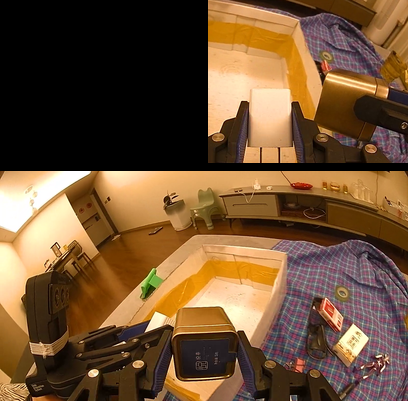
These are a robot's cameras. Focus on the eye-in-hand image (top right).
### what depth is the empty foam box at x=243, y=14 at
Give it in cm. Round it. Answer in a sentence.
The z-distance from the camera to the empty foam box at x=243, y=14 is 29 cm.

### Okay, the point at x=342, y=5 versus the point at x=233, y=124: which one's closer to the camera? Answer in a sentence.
Of the point at x=342, y=5 and the point at x=233, y=124, the camera is closer to the point at x=233, y=124.

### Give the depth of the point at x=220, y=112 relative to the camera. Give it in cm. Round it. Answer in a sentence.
The point at x=220, y=112 sits 25 cm from the camera.

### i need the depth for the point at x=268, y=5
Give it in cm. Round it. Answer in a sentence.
In camera coordinates, the point at x=268, y=5 has a depth of 152 cm.

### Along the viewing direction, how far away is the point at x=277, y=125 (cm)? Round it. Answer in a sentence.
In camera coordinates, the point at x=277, y=125 has a depth of 10 cm.

